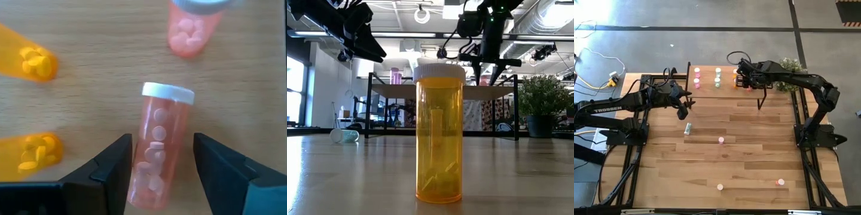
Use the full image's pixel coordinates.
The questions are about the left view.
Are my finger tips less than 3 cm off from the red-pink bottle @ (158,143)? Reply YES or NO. YES
